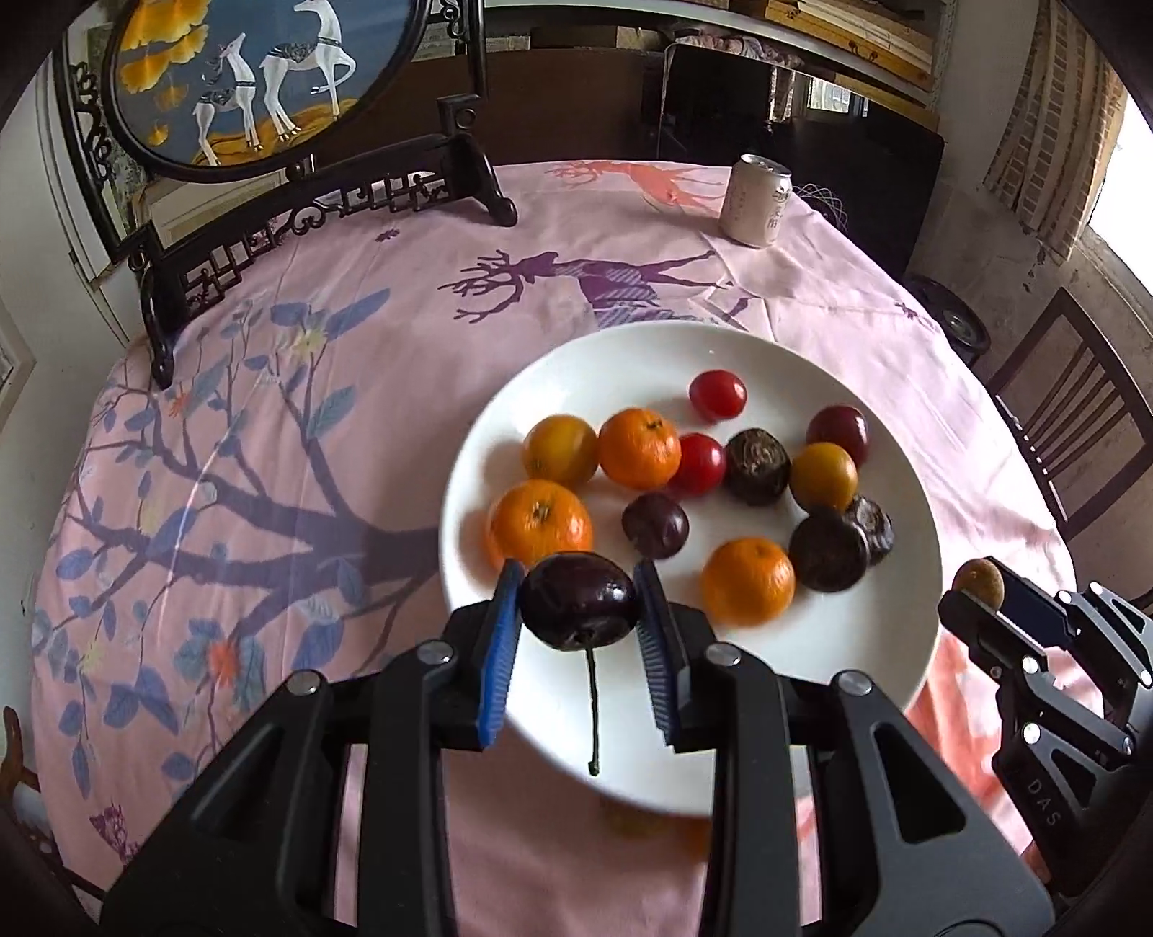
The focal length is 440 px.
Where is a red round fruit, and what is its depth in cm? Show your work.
Location: (718, 395)
Opposite edges: (712, 370), (724, 419)
Apparent size = sqrt((724 - 712)^2 + (419 - 370)^2) = 50 px
Physical size ≈ 2.8 cm
Depth = focal length * physical size / apparent size = 440 * 2.8 / 50 = 24.6 cm
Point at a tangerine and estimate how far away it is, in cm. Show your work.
Location: (638, 447)
Opposite edges: (598, 449), (680, 449)
Apparent size = 680 - 598 = 82 px
Physical size ≈ 3.6 cm
Depth = focal length * physical size / apparent size = 440 * 3.6 / 82 = 19.3 cm
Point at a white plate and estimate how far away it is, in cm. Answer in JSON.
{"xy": [878, 629], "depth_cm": 17.4}
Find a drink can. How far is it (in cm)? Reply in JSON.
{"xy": [758, 190], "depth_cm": 34.4}
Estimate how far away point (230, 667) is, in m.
0.156
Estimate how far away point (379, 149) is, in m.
0.316
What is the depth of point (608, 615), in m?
0.101
